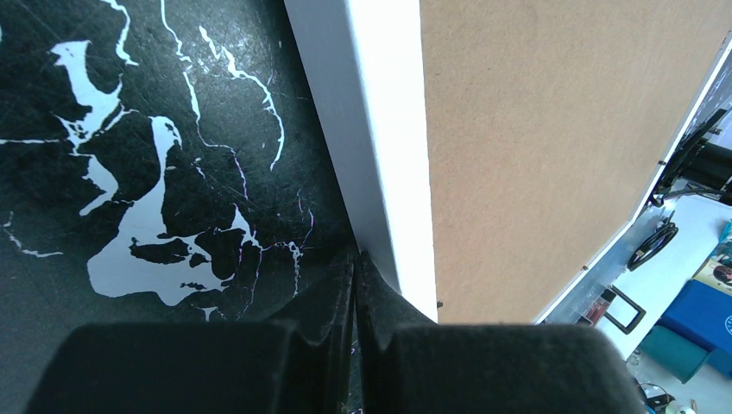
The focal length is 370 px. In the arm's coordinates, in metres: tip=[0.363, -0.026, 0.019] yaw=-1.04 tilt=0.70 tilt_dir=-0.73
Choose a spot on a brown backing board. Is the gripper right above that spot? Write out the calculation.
Brown backing board: at (563, 79)
Going straight down, the gripper lands at: (351, 253)
Offset right in the image ≈ 0.099 m
Offset up in the image ≈ 0.053 m
Image right, in the arm's axes = (cos(yaw), sin(yaw)) = (cos(-1.04), sin(-1.04)) = (0.506, -0.862)
Image up, in the arm's axes = (-sin(yaw), cos(yaw)) = (0.862, 0.506)
Move = offset right × image right + offset up × image up = 0.099 × (0.506, -0.862) + 0.053 × (0.862, 0.506) = (0.096, -0.059) m
New position = tip + move = (0.363, -0.026) + (0.096, -0.059) = (0.459, -0.085) m
Distance to move = √(0.096² + (-0.059)²) = 0.113 m
Lined up (within 0.02 m)? 0.113 ≥ 0.02, so no
